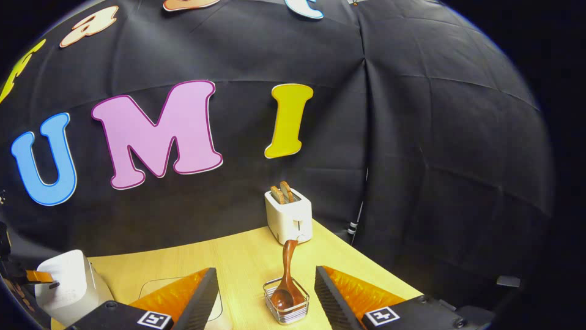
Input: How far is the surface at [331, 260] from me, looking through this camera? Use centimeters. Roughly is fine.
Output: approx. 53 centimeters
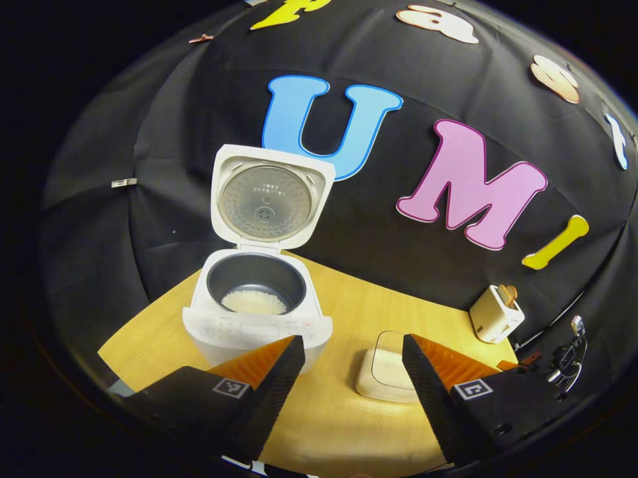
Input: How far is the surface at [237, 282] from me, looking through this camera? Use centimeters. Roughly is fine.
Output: approx. 49 centimeters
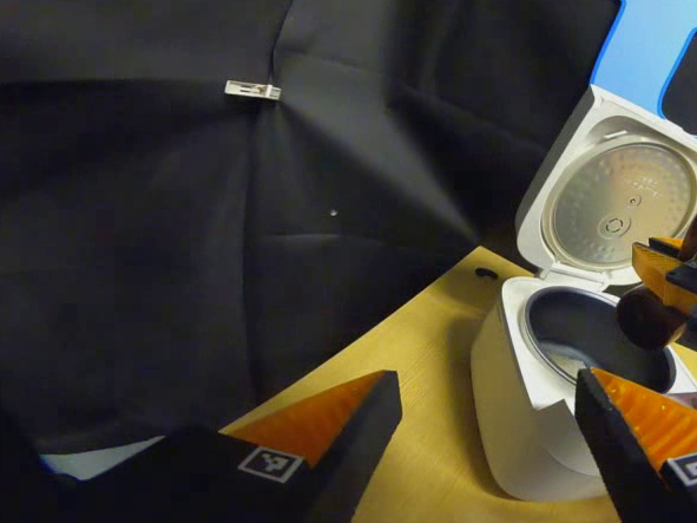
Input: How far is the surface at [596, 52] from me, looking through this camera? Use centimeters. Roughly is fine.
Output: approx. 35 centimeters
